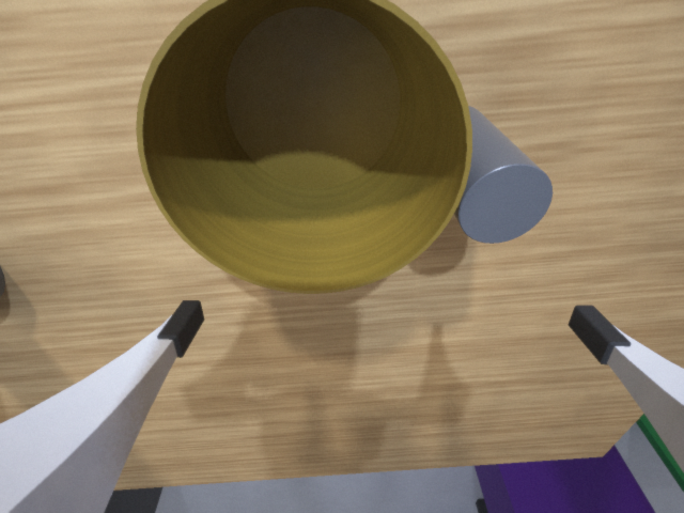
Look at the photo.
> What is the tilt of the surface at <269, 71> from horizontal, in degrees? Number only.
0
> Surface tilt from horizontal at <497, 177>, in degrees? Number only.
0
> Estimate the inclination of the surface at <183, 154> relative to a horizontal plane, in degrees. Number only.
85
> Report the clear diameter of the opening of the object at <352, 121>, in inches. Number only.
3.6
